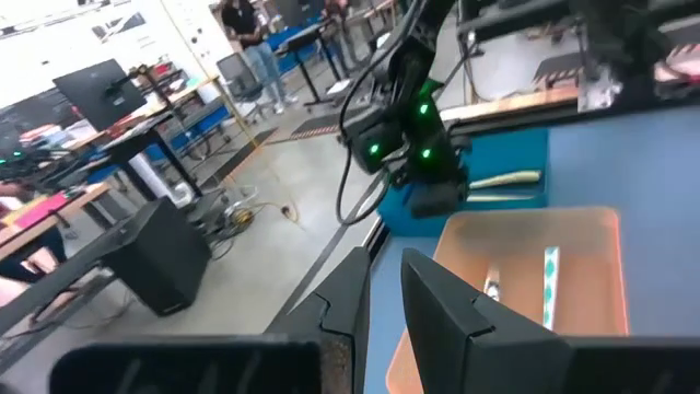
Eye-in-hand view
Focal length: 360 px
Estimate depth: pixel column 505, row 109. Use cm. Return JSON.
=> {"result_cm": 77.5}
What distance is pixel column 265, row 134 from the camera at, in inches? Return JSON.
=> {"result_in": 191.0}
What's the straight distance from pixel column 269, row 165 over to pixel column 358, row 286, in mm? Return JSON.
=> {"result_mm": 3834}
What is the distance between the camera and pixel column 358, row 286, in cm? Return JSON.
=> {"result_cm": 7.8}
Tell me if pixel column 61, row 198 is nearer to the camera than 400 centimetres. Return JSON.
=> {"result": true}
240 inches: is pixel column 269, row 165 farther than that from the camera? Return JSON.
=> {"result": false}
